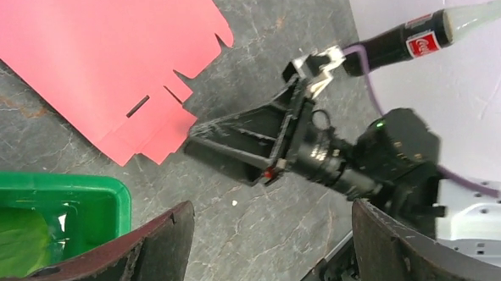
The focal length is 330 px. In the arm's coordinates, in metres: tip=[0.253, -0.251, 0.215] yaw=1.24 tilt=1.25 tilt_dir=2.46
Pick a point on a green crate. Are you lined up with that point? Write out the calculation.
Green crate: at (93, 205)
Going straight down, the gripper lands at: (103, 227)
Offset right in the picture ≈ -0.021 m
Offset up in the picture ≈ 0.014 m
Picture right, in the arm's axes = (cos(yaw), sin(yaw)) = (cos(1.24), sin(1.24)) = (0.325, 0.946)
Picture up, in the arm's axes = (-sin(yaw), cos(yaw)) = (-0.946, 0.325)
Move = offset right · picture right + offset up · picture up = -0.021 · (0.325, 0.946) + 0.014 · (-0.946, 0.325) = (-0.020, -0.015) m
New position = tip + move = (0.253, -0.251) + (-0.020, -0.015) = (0.233, -0.266) m
Length of the move = √((-0.020)² + (-0.015)²) = 0.025 m
Lined up (within 0.02 m)? 0.025 ≥ 0.02, so no
